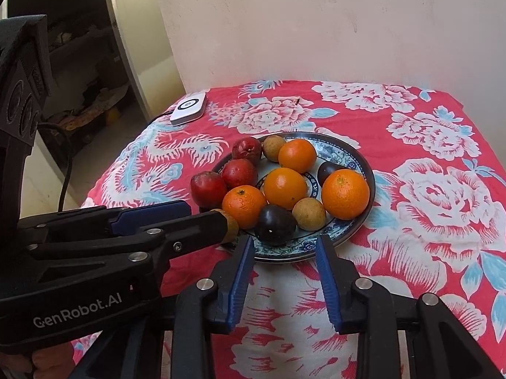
Seen from the camera, of the cloth at pixel <447, 229> and the plate at pixel <329, 148> the further one is the plate.
The orange at pixel <345, 189> appears at a camera distance of 14.4 centimeters.
Measured across, the orange at pixel <345, 189> comes to 3.4 centimeters.
